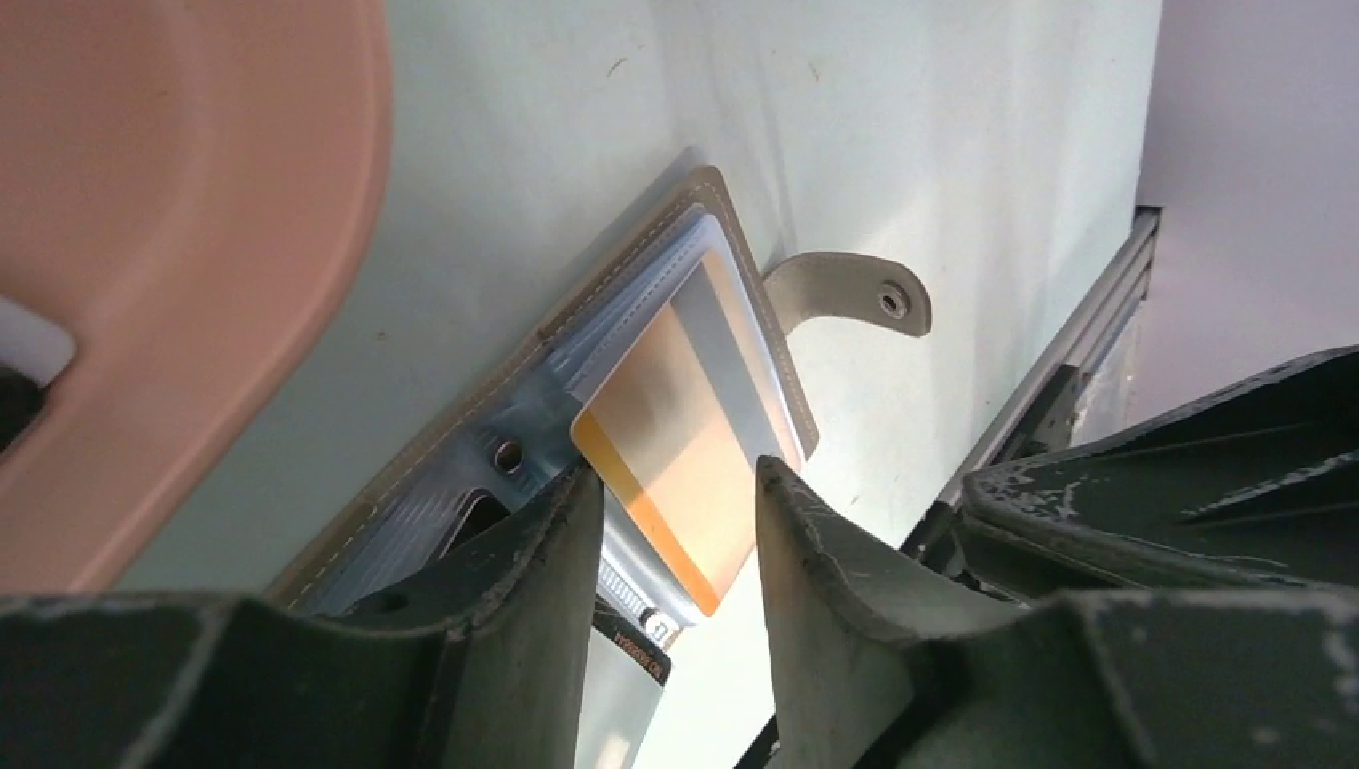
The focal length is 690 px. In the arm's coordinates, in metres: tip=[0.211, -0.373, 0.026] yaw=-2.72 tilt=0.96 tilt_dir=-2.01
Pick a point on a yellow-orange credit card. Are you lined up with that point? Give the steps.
Yellow-orange credit card: at (675, 433)
Spot straight below the gripper: (648, 458)
Gap right in the picture: about 0.009 m
Gap up in the picture: about 0.003 m
Picture right, in the arm's axes = (cos(yaw), sin(yaw)) = (cos(-2.72), sin(-2.72)) = (-0.912, -0.409)
Picture up, in the arm's axes = (-sin(yaw), cos(yaw)) = (0.409, -0.912)
Move = gap right * picture right + gap up * picture up = 0.009 * (-0.912, -0.409) + 0.003 * (0.409, -0.912) = (-0.007, -0.006) m
Goal = tip + move = (0.211, -0.373) + (-0.007, -0.006) = (0.204, -0.379) m
Length of the move = sqrt((-0.007)^2 + (-0.006)^2) = 0.009 m
Lined up (within 0.02 m)? 0.009 < 0.02, so yes
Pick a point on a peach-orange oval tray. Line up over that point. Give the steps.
Peach-orange oval tray: at (191, 239)
Spot straight below the gripper: (648, 458)
Gap right in the picture: about -0.077 m
Gap up in the picture: about 0.054 m
Picture right, in the arm's axes = (cos(yaw), sin(yaw)) = (cos(-2.72), sin(-2.72)) = (-0.912, -0.409)
Picture up, in the arm's axes = (-sin(yaw), cos(yaw)) = (0.409, -0.912)
Move = gap right * picture right + gap up * picture up = -0.077 * (-0.912, -0.409) + 0.054 * (0.409, -0.912) = (0.092, -0.018) m
Goal = tip + move = (0.211, -0.373) + (0.092, -0.018) = (0.303, -0.391) m
Length of the move = sqrt(0.092^2 + (-0.018)^2) = 0.094 m
Already lined up (within 0.02 m)? 0.094 >= 0.02, so no
